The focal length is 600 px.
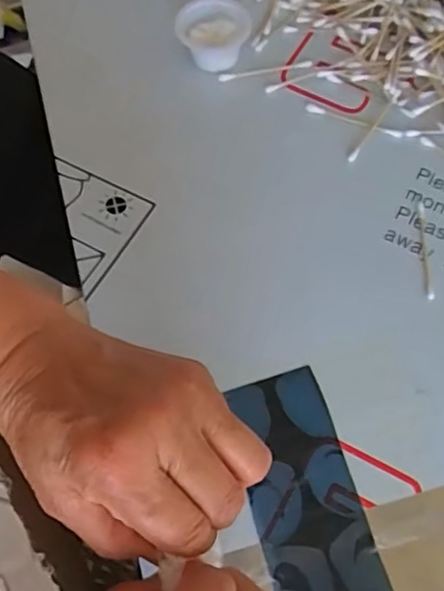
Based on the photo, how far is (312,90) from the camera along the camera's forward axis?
45.4 centimetres

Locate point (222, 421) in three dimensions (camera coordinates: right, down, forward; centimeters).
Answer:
(0.0, 5.0, 23.6)

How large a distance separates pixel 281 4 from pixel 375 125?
13.6cm

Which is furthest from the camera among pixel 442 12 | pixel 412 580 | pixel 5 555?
pixel 5 555

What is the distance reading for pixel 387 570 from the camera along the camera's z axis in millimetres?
309

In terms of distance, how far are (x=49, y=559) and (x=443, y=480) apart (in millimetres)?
428

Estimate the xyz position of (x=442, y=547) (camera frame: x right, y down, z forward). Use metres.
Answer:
(0.120, 0.138, 0.313)

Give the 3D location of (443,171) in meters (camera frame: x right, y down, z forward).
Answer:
(0.155, -0.086, 0.416)

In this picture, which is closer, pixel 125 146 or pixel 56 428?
pixel 56 428

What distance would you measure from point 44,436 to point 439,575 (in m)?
0.223

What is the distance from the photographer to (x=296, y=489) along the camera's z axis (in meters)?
0.330

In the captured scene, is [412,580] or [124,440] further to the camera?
[412,580]

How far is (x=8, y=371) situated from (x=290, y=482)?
0.170 m

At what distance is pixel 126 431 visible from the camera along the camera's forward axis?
0.209 m

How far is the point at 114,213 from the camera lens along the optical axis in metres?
0.416

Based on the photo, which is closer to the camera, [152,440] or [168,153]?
[152,440]

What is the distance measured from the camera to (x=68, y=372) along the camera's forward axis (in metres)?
0.237

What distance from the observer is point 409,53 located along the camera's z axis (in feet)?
1.447

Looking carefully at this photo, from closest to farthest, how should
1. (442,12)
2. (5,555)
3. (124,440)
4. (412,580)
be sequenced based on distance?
(124,440)
(412,580)
(442,12)
(5,555)

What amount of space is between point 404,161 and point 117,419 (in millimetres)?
302

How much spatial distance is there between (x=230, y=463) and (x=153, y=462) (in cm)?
3.8

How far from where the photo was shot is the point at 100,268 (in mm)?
401

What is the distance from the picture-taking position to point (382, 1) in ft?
1.515
